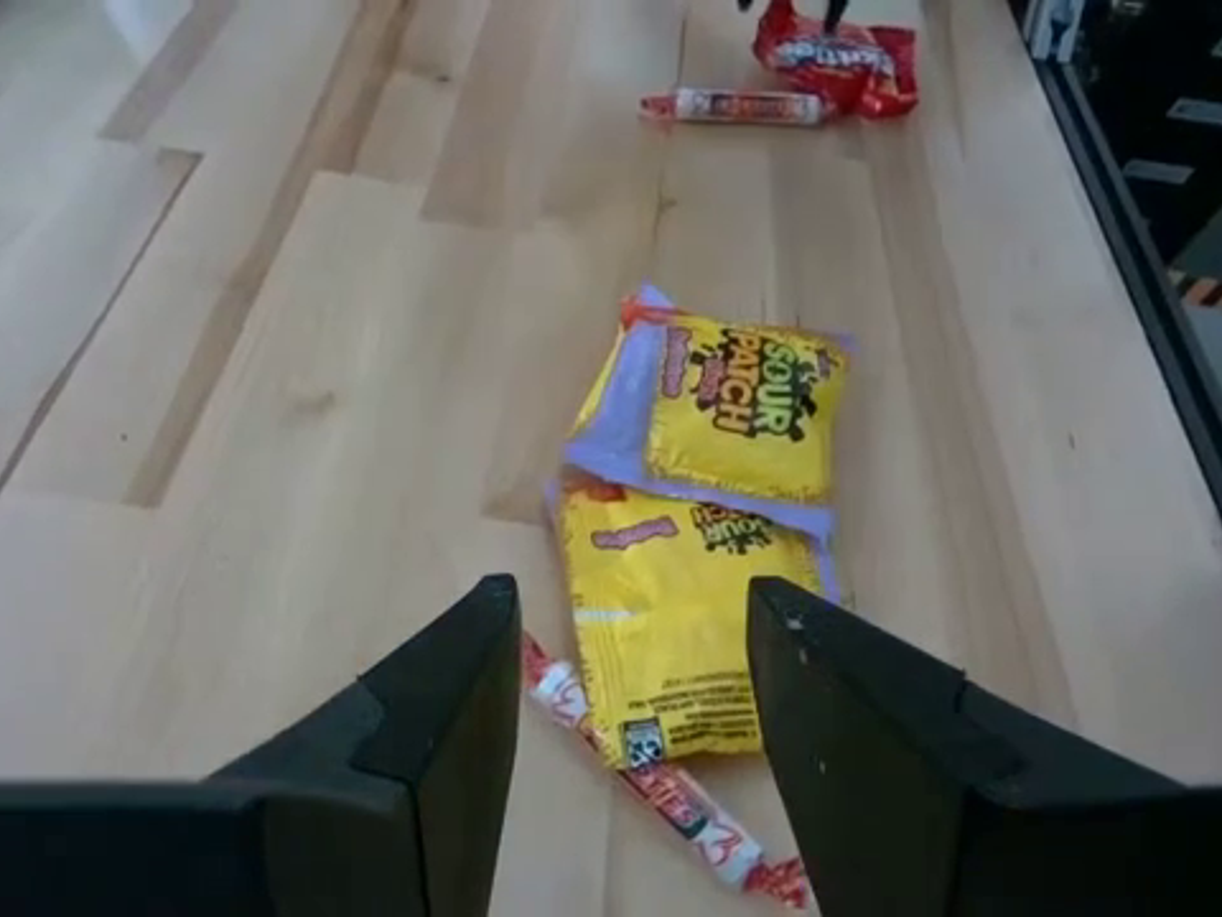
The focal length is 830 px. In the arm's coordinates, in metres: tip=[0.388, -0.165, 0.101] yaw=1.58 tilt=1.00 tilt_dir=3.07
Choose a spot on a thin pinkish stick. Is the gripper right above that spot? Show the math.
Thin pinkish stick: pixel (678, 803)
Going straight down, the gripper lands at: (547, 814)
Gap right in the image ≈ 0.029 m
Gap up in the image ≈ 0.002 m
Image right, in the arm's axes = (cos(yaw), sin(yaw)) = (cos(1.58), sin(1.58)) = (-0.009, 1.000)
Image up, in the arm's axes = (-sin(yaw), cos(yaw)) = (-1.000, -0.009)
Move = gap right · image right + gap up · image up = 0.029 · (-0.009, 1.000) + 0.002 · (-1.000, -0.009) = (-0.002, 0.029) m
Goal = tip + move = (0.388, -0.165) + (-0.002, 0.029) = (0.386, -0.136) m
Distance to move = √((-0.002)² + 0.029²) = 0.029 m
Lined up (within 0.02 m)? 0.029 ≥ 0.02, so no
